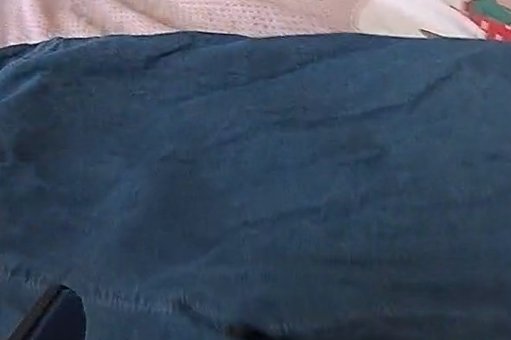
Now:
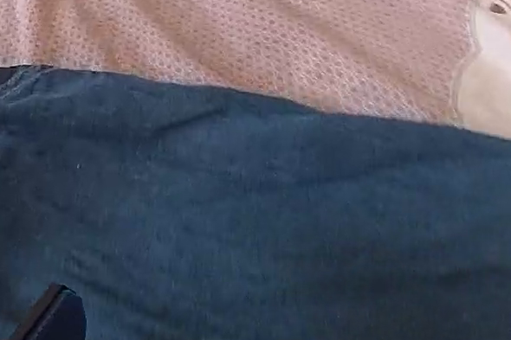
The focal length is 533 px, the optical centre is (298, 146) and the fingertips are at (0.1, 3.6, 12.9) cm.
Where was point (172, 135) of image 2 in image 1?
[157, 64]
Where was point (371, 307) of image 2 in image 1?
[312, 141]
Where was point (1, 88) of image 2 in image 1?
[29, 54]
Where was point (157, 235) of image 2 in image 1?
[156, 118]
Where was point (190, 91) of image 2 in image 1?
[167, 35]
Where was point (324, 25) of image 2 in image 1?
out of view
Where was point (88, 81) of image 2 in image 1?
[94, 40]
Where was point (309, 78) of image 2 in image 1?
[249, 26]
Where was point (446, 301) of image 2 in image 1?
[365, 129]
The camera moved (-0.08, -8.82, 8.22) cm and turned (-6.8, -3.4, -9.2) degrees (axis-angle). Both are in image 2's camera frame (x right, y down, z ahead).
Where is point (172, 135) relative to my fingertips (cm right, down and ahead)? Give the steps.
Same point in image 1: (157, 64)
Lens distortion: small
With the camera's turn undone = (157, 64) rotated by (6.8, 3.4, 9.2) degrees = (207, -20)
Disparity in y = -20 − 135 = -155 px
Pixels from centre = -20 − 146 = -166 px
Depth = (focal length × move down − pixels from centre × move ahead) / disparity = (533 × (-8.82) − (-166) × 8.22) / (-155) = (-4701.06 − (-1364.52)) / (-155) = -3336.54 / (-155) = 21.5 cm
Right of the camera = (x − centre x) × depth / focal length = (172 − 298) × 21.5 / 533 = -5.1 cm
Down from the camera = (y − centre y) × depth / focal length = (135 − 146) × 21.5 / 533 = -0.4 cm
Offset = (right, down, depth) − fingertips = (-5.1, -0.4, 21.5) − (0.1, 3.6, 12.9) = (-5.2, -4.0, 8.6) cm
Between the fingers? no
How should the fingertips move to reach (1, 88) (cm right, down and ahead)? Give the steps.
Same point in image 1: (29, 54)
Lens distortion: too large to triangulate
Estimated depth ≈ 20.5 cm
Right of the camera ≈ -13.0 cm
Down from the camera ≈ -2.5 cm
Offset = (right, down, depth) − fingertips = (-13.0, -2.5, 20.5) − (0.1, 3.6, 12.9) = (-13.1, -6.1, 7.6) cm
Between the fingers? no
